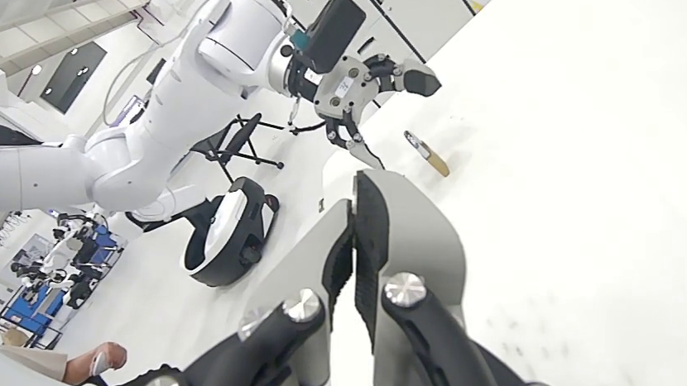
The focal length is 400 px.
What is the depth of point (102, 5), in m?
5.545
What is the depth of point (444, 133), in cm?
50.0
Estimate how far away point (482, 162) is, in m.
0.410
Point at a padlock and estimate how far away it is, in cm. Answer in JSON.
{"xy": [430, 157], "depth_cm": 43.9}
